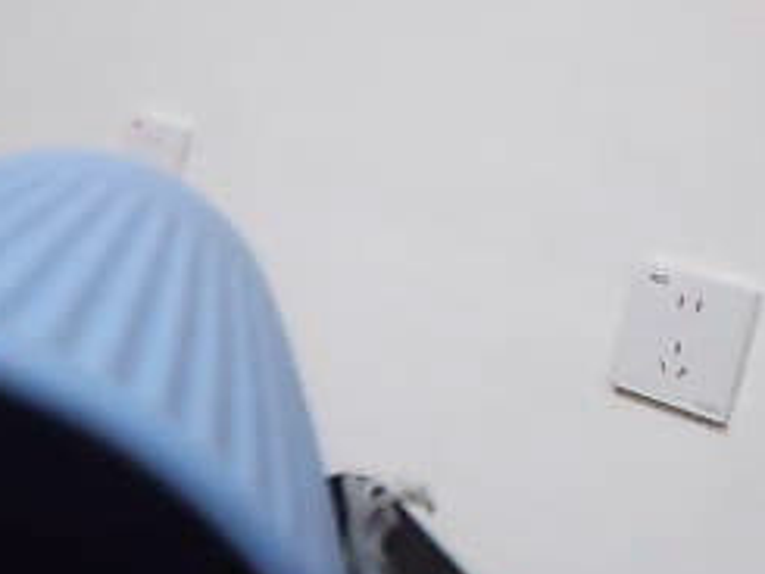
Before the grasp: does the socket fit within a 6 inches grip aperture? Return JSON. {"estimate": true}
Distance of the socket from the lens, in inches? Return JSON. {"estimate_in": 35.5}
